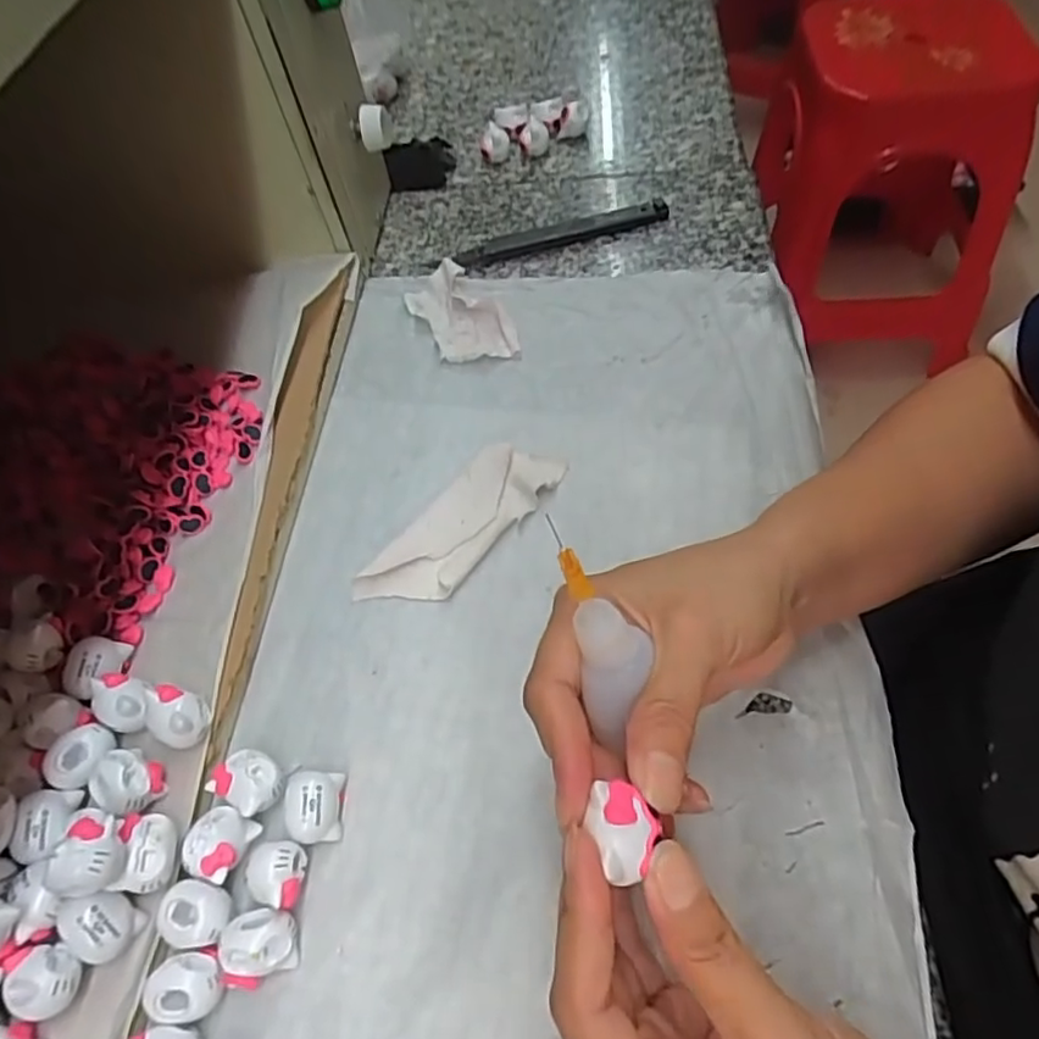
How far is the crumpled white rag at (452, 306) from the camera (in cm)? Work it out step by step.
Edge pixels: (442, 259), (512, 356)
Physical size ≈ 7.0 cm
Size in pixels = √((512 − 442)² + (356 − 259)²) = 120 px
Focal length ≈ 730 px
Distance from the camera = focal length × physical size ÷ size in pixels = 730 × 7.0 ÷ 120 = 42.6 cm
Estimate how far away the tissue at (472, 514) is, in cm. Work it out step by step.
Edge pixels: (357, 600), (512, 447)
Physical size ≈ 10.5 cm
Size in pixels = √((512 − 357)² + (600 − 447)²) = 218 px
Distance from the camera = focal length × physical size ÷ size in pixels = 730 × 10.5 ÷ 218 = 35.2 cm
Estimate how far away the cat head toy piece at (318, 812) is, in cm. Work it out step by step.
Edge pixels: (314, 769), (314, 845)
Physical size ≈ 2.9 cm
Size in pixels = 845 − 769 = 76 px
Distance from the camera = focal length × physical size ÷ size in pixels = 730 × 2.9 ÷ 76 = 27.9 cm
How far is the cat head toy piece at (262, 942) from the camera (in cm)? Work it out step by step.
Edge pixels: (256, 908), (255, 987)
Physical size ≈ 2.8 cm
Size in pixels = √((256 − 255)² + (987 − 908)²) = 79 px
Distance from the camera = focal length × physical size ÷ size in pixels = 730 × 2.8 ÷ 79 = 25.9 cm
